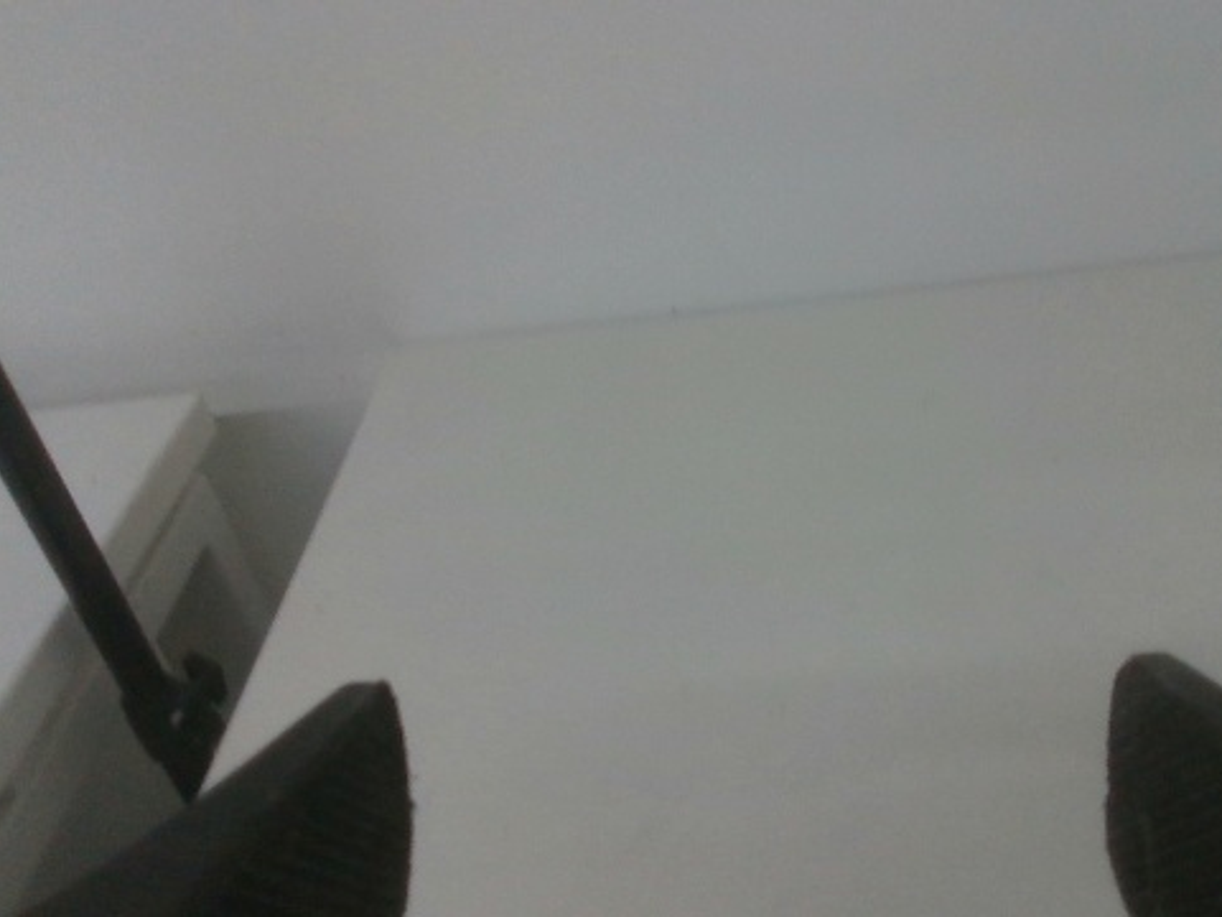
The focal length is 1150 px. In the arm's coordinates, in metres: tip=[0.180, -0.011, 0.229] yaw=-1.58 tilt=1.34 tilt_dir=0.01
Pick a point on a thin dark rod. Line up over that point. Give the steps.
Thin dark rod: at (44, 510)
Where the gripper would land: below the image
Gap right in the image ~ -0.296 m
Gap up in the image ~ 0.296 m
Image right, in the arm's axes = (cos(yaw), sin(yaw)) = (cos(-1.58), sin(-1.58)) = (-0.009, -1.000)
Image up, in the arm's axes = (-sin(yaw), cos(yaw)) = (1.000, -0.009)
Move = gap right * image right + gap up * image up = -0.296 * (-0.009, -1.000) + 0.296 * (1.000, -0.009) = (0.299, 0.293) m
Target = tip + move = (0.180, -0.011) + (0.299, 0.293) = (0.479, 0.282) m
Distance to move = sqrt(0.299**2 + 0.293**2) = 0.419 m
Lined up before moving (within 0.02 m)? 0.419 >= 0.02, so no
